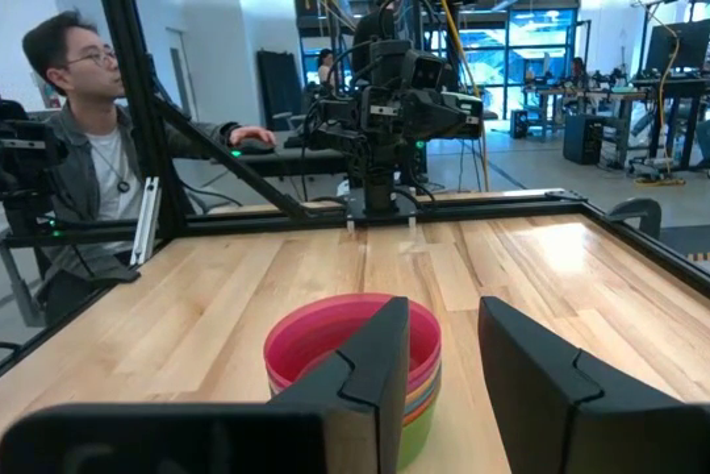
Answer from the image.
> Would the green bowl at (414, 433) remain out ahead of the end effector after it moves 60 millimeters forward? Return a boolean.
True
> Looking at the image, how far left or right of the fingertips is the green bowl?
7 millimeters to the left
